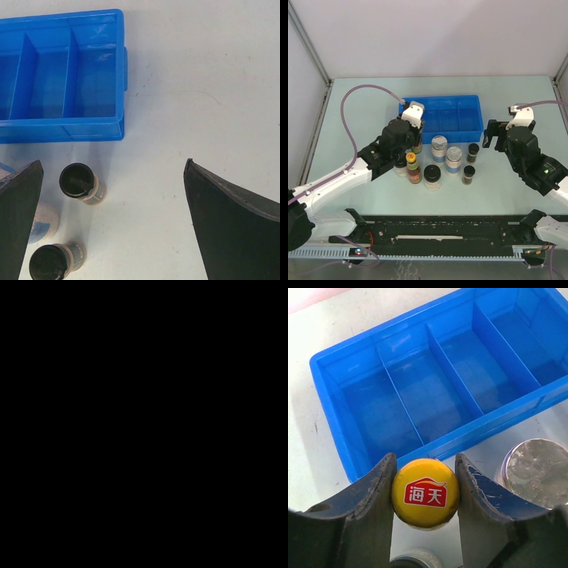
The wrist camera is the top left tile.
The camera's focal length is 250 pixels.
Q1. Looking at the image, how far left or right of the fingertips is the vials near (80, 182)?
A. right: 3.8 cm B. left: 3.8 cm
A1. B. left: 3.8 cm

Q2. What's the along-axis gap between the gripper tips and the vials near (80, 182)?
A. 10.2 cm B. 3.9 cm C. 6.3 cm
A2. C. 6.3 cm

